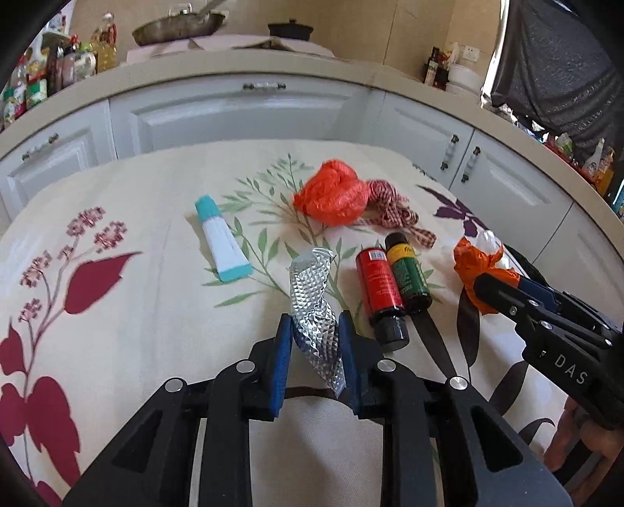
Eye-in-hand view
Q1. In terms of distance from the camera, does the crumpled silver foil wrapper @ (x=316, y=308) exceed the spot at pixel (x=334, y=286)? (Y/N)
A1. N

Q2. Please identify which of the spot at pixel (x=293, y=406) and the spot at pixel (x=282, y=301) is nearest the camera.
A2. the spot at pixel (x=293, y=406)

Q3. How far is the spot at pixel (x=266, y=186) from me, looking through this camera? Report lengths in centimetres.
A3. 24.7 cm

